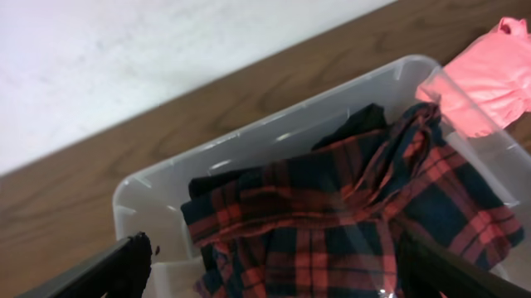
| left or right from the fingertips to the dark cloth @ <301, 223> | right |
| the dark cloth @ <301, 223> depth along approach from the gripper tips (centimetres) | 12.9 |
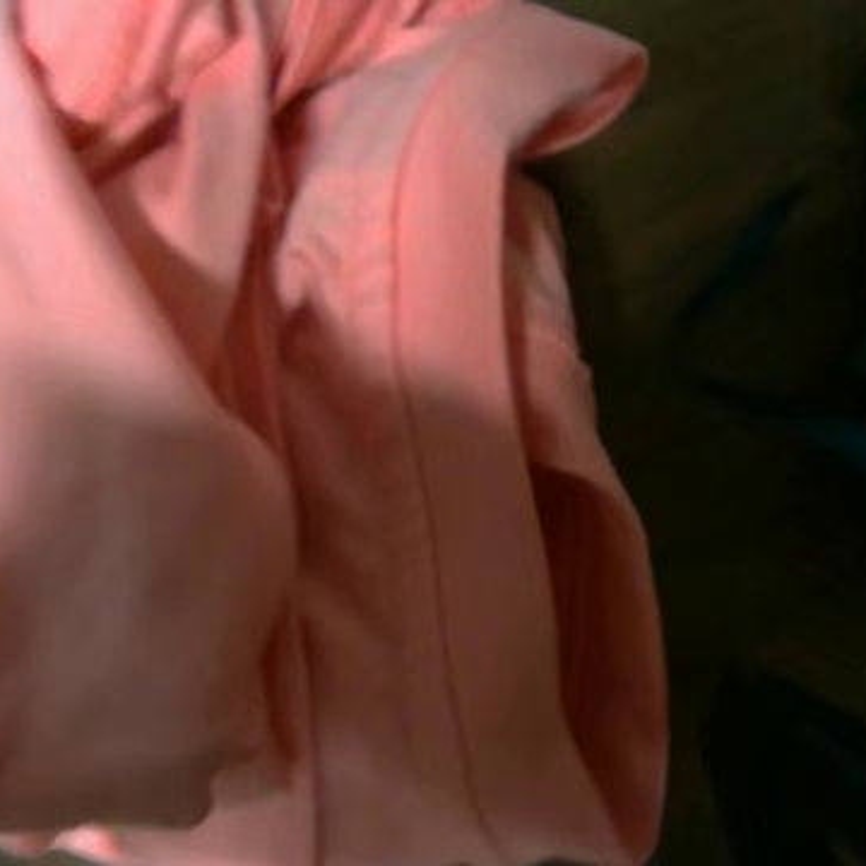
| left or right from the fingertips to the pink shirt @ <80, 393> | left |
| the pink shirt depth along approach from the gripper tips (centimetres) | 1.0 |
